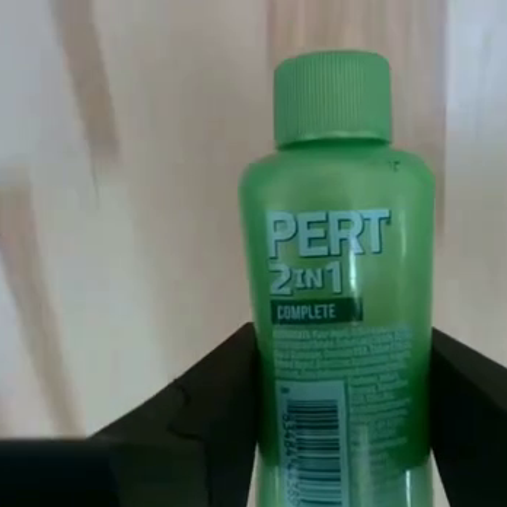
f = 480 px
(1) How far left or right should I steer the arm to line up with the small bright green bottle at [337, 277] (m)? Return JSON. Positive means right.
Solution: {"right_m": -0.004}
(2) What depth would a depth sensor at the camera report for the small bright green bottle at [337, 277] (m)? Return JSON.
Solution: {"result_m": 0.079}
